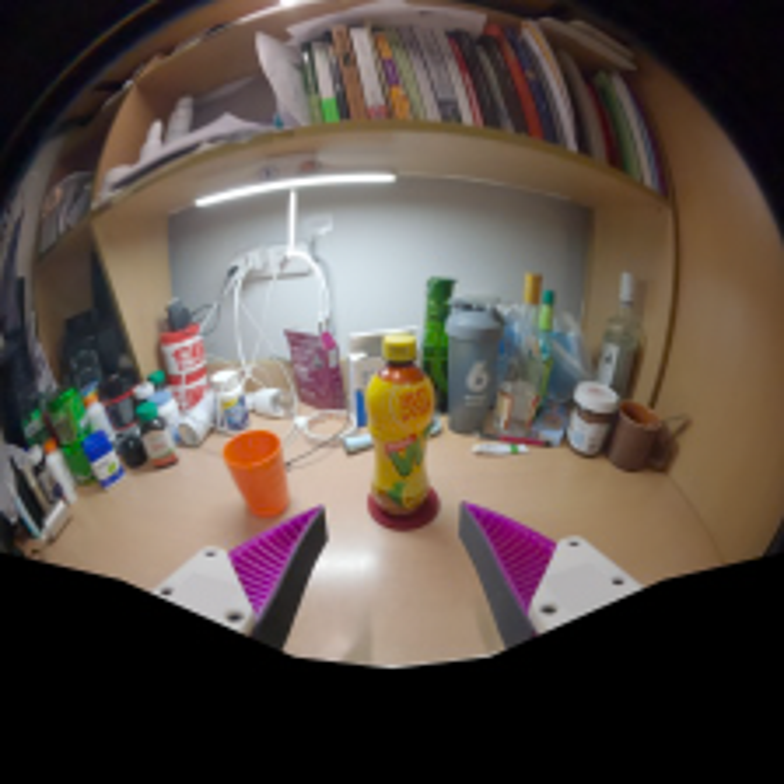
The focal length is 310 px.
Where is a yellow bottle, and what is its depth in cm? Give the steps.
Location: (400, 400)
Endpoints: (372, 433), (425, 431)
Size in pixels = √((425 − 372)² + (433 − 431)²) = 53 px
Real size ≈ 4.9 cm
Depth = focal length × real size ÷ size in pixels = 310 × 4.9 ÷ 53 = 28.7 cm
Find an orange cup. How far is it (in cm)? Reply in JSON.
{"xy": [264, 484], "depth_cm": 31.7}
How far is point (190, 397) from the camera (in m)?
0.543
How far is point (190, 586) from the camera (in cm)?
6.3
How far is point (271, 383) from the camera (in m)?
0.639
